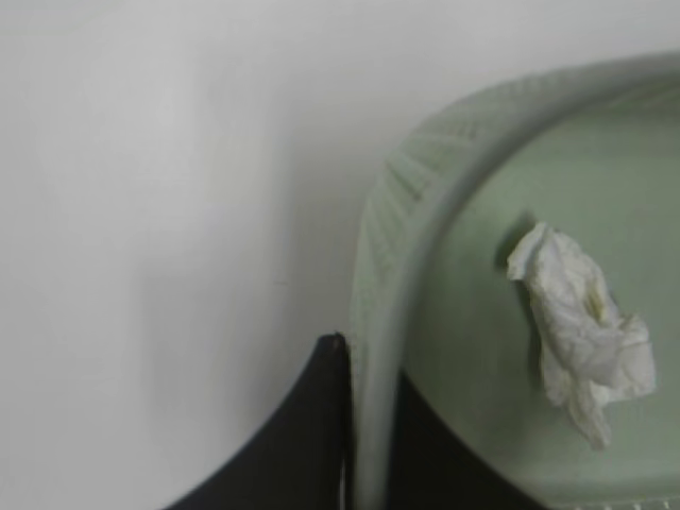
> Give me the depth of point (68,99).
About 15.9 centimeters.
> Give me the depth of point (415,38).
About 16.2 centimeters.
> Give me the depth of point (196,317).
About 17.8 centimeters.
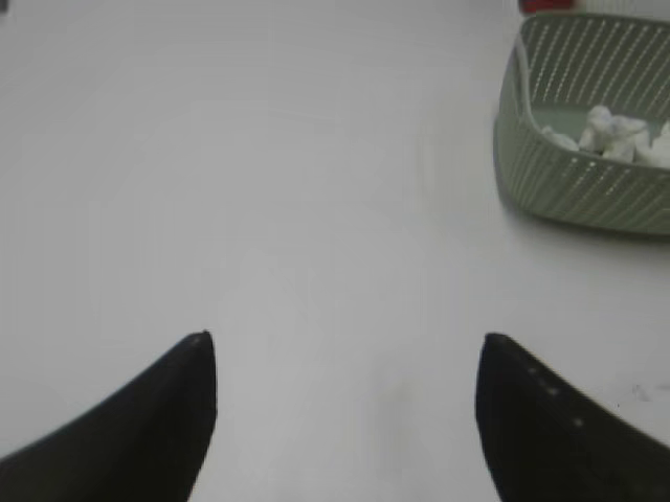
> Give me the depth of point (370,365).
About 33.0 centimeters.
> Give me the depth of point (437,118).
About 45.5 centimeters.
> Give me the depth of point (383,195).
About 40.9 centimeters.
